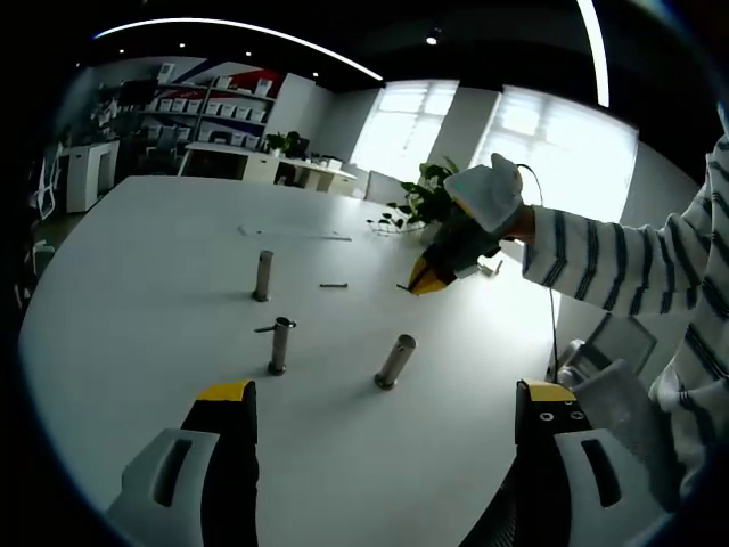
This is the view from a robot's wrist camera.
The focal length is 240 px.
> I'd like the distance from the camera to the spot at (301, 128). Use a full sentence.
The distance between the lens and the spot at (301, 128) is 4.45 m.
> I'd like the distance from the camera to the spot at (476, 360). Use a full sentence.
The distance between the lens and the spot at (476, 360) is 0.35 m.
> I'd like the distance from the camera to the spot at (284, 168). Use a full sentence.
The distance between the lens and the spot at (284, 168) is 3.53 m.
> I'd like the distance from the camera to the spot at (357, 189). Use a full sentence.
The distance between the lens and the spot at (357, 189) is 3.90 m.
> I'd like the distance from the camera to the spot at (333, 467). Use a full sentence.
The distance between the lens and the spot at (333, 467) is 0.15 m.
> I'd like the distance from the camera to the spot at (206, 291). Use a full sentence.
The distance between the lens and the spot at (206, 291) is 0.26 m.
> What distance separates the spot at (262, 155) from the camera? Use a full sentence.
The depth at the spot at (262, 155) is 2.32 m.
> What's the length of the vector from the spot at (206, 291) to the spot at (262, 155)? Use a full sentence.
A string stretched from the spot at (206, 291) to the spot at (262, 155) would measure 2.78 m.
